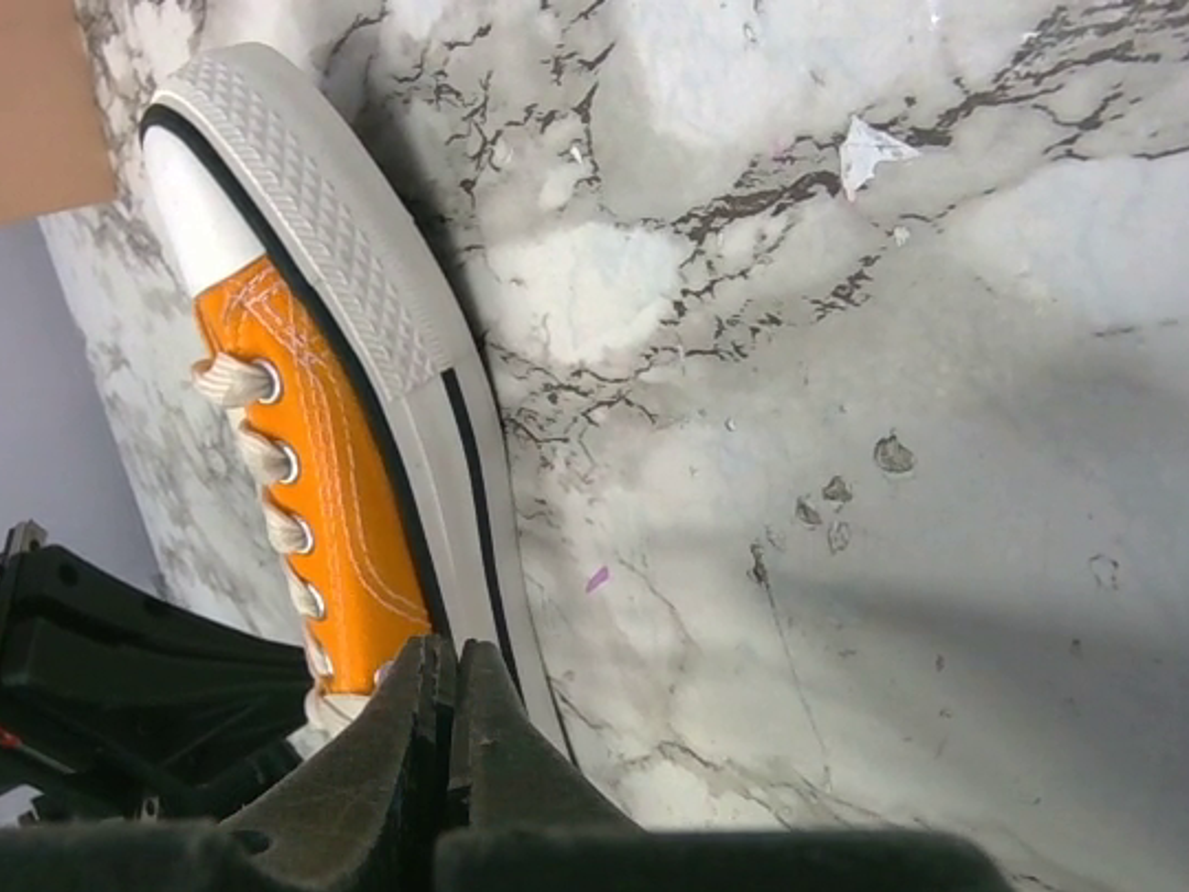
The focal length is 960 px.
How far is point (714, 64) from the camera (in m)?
0.126
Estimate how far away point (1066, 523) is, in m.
0.107
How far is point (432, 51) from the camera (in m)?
0.181
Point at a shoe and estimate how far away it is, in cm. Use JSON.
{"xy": [344, 368], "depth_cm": 19.1}
